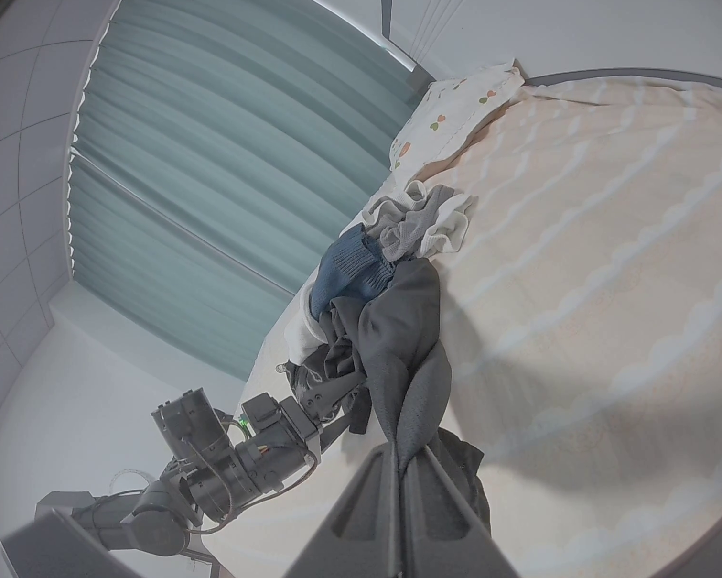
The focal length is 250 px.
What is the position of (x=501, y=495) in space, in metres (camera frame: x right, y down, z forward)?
(0.088, 0.133, 0.112)

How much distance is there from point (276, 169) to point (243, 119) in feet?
1.249

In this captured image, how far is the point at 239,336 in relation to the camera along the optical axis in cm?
239.6

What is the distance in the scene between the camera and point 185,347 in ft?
8.393

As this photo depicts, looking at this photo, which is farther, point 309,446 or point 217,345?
point 217,345

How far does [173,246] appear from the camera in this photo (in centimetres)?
182.7

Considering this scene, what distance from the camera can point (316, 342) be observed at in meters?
0.477

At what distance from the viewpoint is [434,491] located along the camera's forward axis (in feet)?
0.183

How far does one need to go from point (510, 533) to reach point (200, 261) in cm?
233.7

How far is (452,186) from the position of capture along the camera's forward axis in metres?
0.441

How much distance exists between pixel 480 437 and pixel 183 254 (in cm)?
236.9

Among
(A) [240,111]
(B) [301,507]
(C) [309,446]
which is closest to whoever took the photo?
(C) [309,446]

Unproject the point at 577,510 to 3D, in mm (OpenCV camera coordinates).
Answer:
(114, 117, 69)

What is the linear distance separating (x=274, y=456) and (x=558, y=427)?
0.792ft

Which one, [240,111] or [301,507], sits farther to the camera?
[240,111]

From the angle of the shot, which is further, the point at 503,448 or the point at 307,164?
the point at 307,164

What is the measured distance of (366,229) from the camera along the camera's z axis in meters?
0.431

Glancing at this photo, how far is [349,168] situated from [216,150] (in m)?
0.883

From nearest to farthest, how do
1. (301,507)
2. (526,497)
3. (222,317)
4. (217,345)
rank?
(526,497), (301,507), (222,317), (217,345)

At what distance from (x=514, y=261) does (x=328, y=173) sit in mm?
1491

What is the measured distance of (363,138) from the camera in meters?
1.370

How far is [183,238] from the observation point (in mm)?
1781

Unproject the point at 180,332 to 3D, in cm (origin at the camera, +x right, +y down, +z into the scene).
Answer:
(-201.4, 42.9, 241.9)
